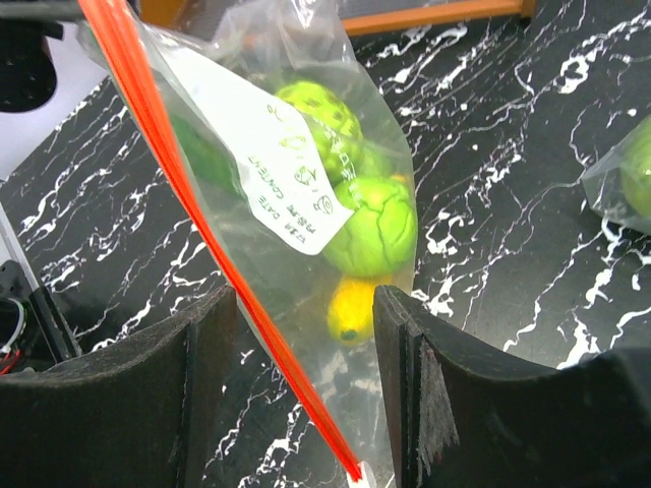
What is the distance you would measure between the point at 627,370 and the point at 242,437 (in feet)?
1.140

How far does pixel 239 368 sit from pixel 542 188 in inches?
11.93

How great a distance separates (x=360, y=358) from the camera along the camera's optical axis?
1.067 ft

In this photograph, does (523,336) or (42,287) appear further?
(42,287)

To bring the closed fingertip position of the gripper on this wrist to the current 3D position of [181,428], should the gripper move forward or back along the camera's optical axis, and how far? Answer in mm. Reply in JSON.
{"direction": "back", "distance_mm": 62}

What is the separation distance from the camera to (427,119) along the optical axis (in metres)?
0.393

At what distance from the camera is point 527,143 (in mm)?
349

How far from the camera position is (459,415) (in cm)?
6.3

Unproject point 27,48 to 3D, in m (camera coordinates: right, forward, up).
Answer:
(-0.182, 0.241, 0.122)

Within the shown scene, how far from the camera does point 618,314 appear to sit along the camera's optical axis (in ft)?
0.917

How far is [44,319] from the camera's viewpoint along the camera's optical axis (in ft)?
1.490

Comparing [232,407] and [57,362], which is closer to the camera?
[232,407]

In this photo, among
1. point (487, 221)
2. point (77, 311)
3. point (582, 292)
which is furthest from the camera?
point (77, 311)

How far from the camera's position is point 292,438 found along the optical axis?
0.319 meters

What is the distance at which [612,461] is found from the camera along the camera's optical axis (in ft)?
0.118

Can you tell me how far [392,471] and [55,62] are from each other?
69.0 cm

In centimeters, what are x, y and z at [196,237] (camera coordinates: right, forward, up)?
(-13.9, 43.0, 1.1)

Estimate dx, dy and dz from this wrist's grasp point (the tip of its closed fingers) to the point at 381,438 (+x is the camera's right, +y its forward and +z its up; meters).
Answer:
(0.050, 0.150, -0.127)

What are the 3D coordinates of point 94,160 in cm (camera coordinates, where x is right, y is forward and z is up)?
(-31.8, 54.2, 12.0)

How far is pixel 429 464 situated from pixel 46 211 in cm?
61.0

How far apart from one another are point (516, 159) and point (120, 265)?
0.424 m

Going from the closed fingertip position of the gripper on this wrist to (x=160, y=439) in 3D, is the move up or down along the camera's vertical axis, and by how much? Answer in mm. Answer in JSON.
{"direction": "down", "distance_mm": 20}

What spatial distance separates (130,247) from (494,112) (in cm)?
41.2

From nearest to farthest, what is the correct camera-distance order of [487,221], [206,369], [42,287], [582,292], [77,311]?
[206,369]
[582,292]
[487,221]
[77,311]
[42,287]

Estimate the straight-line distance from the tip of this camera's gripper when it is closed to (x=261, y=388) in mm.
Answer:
226

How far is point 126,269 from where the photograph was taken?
447mm
